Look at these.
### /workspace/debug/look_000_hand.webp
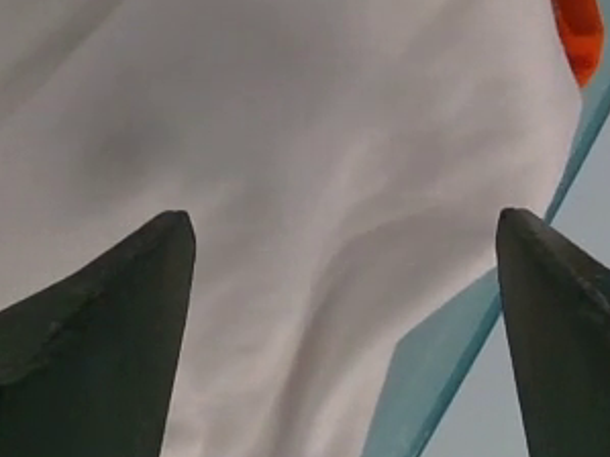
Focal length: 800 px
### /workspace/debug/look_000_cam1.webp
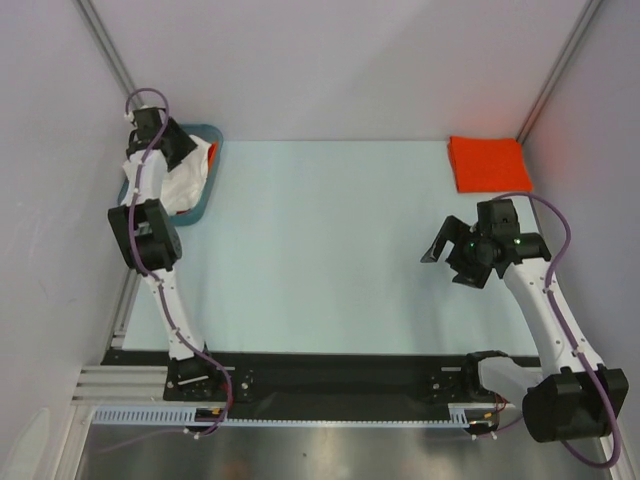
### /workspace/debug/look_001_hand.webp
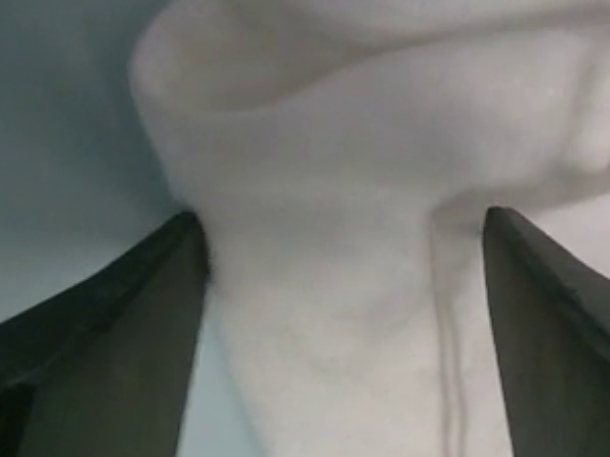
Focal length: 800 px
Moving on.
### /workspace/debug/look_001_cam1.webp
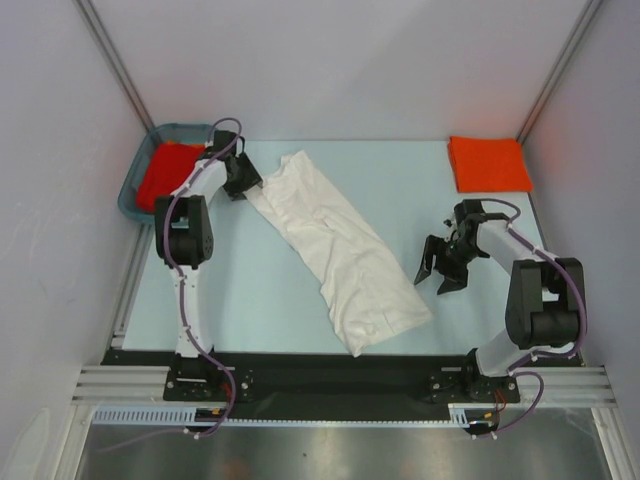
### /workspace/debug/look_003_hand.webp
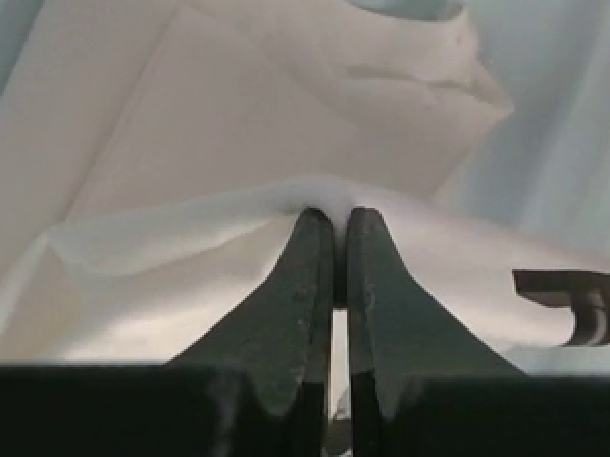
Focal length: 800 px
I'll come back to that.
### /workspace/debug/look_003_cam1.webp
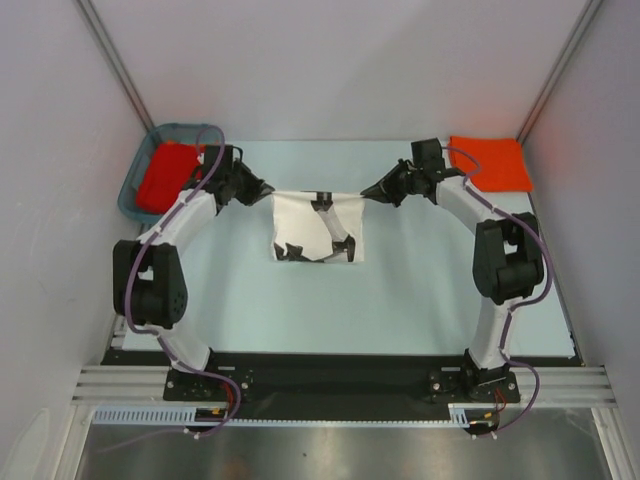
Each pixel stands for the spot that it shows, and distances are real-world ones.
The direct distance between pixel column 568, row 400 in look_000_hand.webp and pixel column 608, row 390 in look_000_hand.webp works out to 18mm.
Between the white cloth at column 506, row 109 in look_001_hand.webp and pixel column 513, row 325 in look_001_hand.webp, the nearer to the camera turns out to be pixel column 513, row 325 in look_001_hand.webp.
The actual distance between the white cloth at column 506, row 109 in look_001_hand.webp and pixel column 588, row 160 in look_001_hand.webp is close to 23mm.
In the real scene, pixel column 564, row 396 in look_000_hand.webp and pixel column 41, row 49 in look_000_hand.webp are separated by 135mm, point to point.
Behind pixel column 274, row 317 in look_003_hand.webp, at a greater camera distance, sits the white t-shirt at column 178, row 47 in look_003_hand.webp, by 174mm.
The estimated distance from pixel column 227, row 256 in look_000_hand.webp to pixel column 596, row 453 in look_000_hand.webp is 110mm.
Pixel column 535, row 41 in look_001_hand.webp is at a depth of 148mm.
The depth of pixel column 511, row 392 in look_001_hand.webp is 130mm.
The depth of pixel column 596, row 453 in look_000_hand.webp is 94mm.
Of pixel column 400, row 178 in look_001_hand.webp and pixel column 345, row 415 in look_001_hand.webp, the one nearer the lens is pixel column 400, row 178 in look_001_hand.webp.
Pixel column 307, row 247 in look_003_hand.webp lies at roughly 122mm from the camera.
